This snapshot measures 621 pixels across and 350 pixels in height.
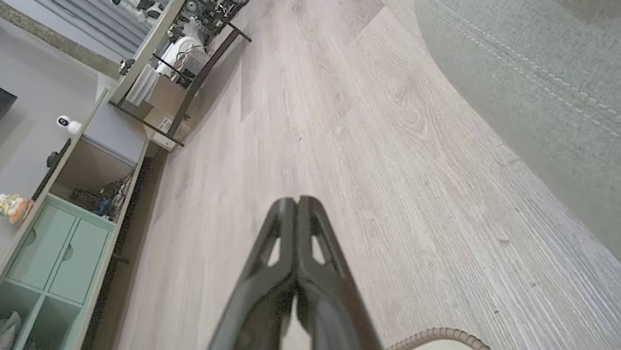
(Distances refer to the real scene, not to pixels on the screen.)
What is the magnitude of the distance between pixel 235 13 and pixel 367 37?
2180 millimetres

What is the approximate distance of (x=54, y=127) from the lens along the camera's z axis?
2.43 metres

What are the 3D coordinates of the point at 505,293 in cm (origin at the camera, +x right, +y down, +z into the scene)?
(25.2, 15.3, 57.8)

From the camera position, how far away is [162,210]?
6.938ft

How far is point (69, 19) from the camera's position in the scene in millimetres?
3275

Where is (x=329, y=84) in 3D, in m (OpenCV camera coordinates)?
(0.058, -0.276, 1.298)

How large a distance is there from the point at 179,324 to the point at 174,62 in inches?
81.44

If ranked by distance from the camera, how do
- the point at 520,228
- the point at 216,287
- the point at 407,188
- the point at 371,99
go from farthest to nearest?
the point at 216,287 → the point at 371,99 → the point at 407,188 → the point at 520,228

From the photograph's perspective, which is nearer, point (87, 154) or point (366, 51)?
point (366, 51)

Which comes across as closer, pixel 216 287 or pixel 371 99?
pixel 371 99

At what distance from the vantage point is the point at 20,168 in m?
2.13

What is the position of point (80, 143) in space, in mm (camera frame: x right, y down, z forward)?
(-1197, -161, 2169)

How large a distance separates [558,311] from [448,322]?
0.15 metres

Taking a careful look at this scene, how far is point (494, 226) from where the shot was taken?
63.5cm

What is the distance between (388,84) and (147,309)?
4.014ft

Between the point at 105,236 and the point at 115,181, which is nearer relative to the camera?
the point at 105,236

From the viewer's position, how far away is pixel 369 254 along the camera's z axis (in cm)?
81.3

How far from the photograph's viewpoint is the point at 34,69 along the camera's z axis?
8.591 ft

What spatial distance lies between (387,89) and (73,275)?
4.688 ft

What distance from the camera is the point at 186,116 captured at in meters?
2.57

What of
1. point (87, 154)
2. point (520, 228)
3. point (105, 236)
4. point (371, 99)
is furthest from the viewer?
point (87, 154)

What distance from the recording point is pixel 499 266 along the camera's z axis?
601mm

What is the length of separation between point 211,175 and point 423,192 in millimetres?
1151
